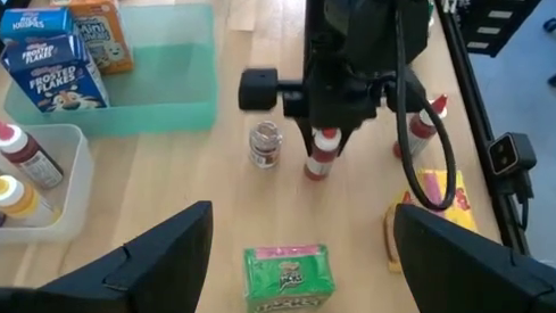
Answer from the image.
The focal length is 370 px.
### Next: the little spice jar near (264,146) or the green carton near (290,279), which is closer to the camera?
the green carton

